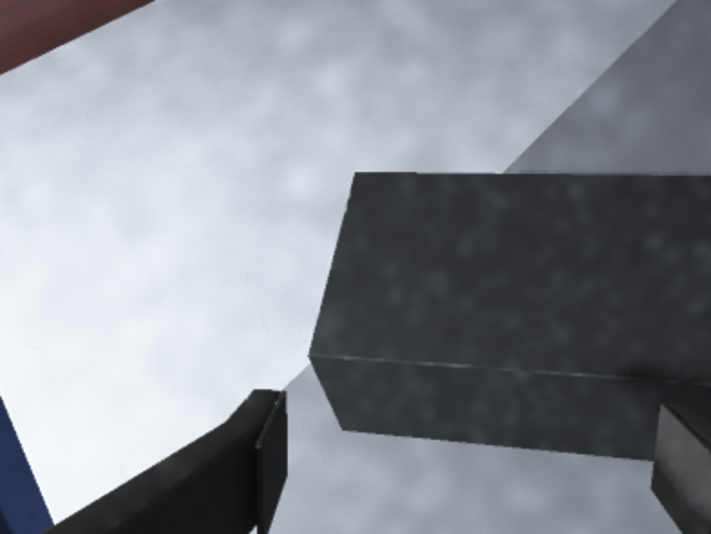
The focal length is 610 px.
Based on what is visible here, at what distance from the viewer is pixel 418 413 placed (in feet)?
0.800

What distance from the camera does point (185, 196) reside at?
0.388 metres

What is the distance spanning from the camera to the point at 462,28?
0.453 m

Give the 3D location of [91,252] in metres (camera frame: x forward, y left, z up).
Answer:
(0.371, 0.158, 0.009)

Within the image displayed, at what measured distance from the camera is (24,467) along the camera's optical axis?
1.052 m

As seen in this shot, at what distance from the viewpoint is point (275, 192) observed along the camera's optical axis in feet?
1.236

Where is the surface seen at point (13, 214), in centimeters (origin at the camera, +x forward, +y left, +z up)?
(40.5, 22.2, 3.4)

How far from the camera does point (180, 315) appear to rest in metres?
0.331

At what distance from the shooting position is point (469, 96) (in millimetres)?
403

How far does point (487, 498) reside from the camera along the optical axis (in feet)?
0.805

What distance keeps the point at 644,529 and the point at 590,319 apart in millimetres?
89
